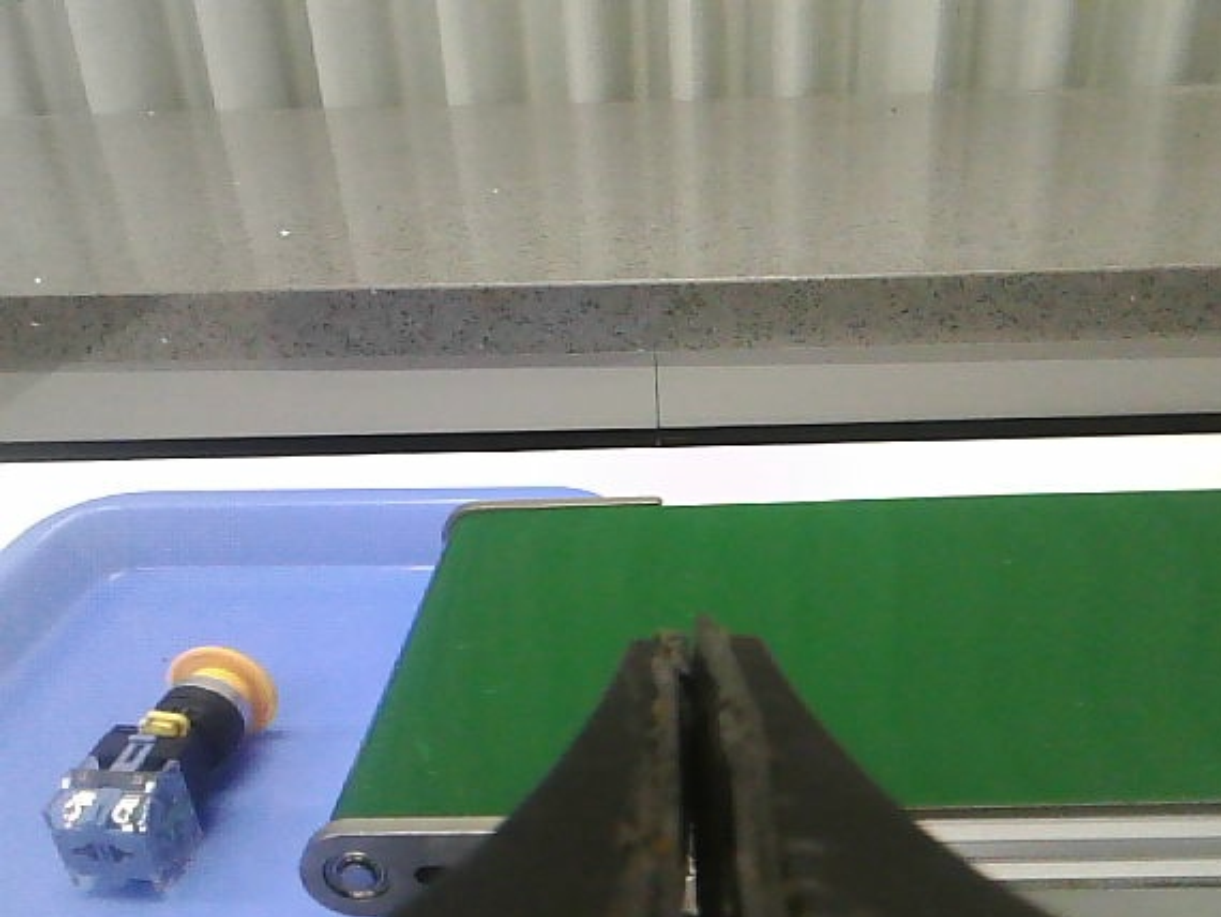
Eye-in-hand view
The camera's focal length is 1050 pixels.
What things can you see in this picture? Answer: A green conveyor belt, a blue tray with a push-button switch in it, a speckled stone ledge, pale curtain-like folds and the gripper's dark fingers.
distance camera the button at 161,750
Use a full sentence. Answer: The picture puts the button at 161,750 at a depth of 325 millimeters.
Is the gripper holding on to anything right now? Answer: No, there is nothing visible between its fingers.
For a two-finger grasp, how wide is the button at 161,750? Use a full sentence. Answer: A grasp on the button at 161,750 requires a jaw opening of about 37 millimeters.
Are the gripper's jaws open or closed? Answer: They look closed, or very nearly so, with the two fingertips close together.
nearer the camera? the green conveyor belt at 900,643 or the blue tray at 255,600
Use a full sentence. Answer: Between the green conveyor belt at 900,643 and the blue tray at 255,600, the lens is nearest to the green conveyor belt.
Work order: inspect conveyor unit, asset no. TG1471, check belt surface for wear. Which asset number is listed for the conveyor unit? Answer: TG1471
